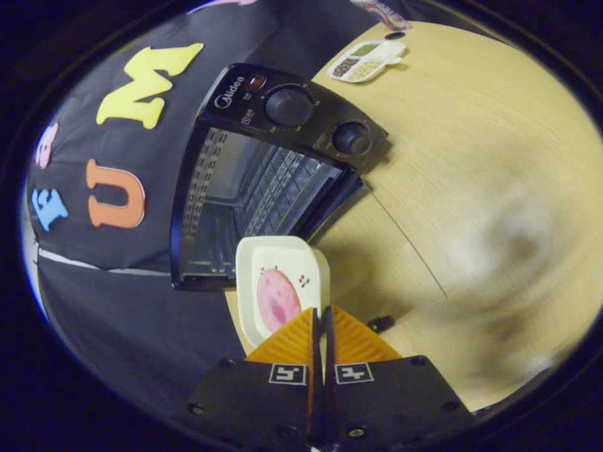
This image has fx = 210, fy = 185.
- Which one is less deep in the scene, pixel x=308, y=223 or pixel x=460, y=280?
- pixel x=460, y=280
- Give me the range from the camera to pixel x=334, y=169. In centimetres, please.
- 23.7 cm
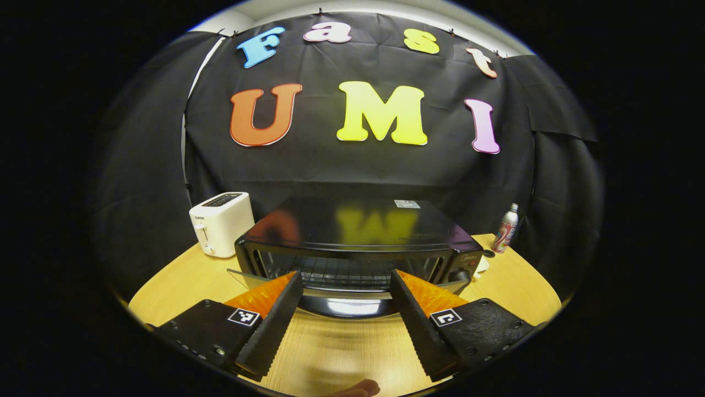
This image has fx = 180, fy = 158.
- Which one is less deep in the scene, pixel x=254, y=147 or pixel x=237, y=256?
- pixel x=237, y=256
- Give me the range from the camera to pixel x=374, y=226. In centimetres, please.
- 23.1 cm
